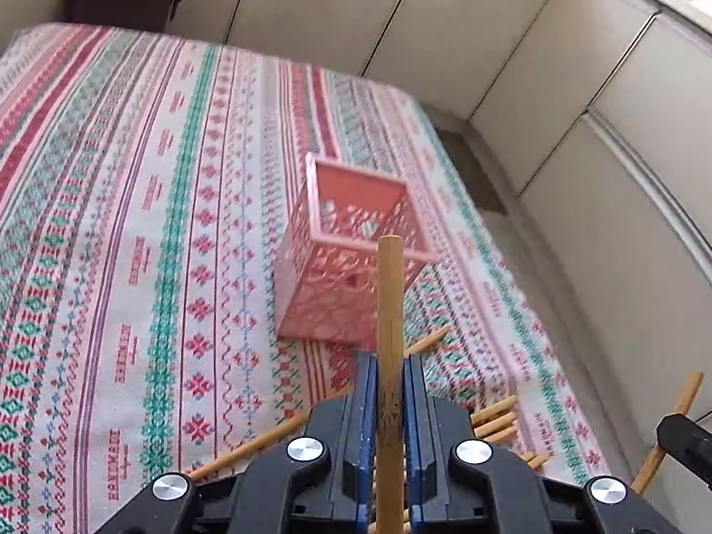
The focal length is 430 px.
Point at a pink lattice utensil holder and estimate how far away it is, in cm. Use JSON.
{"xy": [324, 273], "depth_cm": 23.9}
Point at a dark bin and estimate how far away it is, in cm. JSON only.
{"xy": [86, 7], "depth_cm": 56.9}
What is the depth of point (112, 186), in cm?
28.6
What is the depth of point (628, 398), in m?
0.75
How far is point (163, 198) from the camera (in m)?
0.31
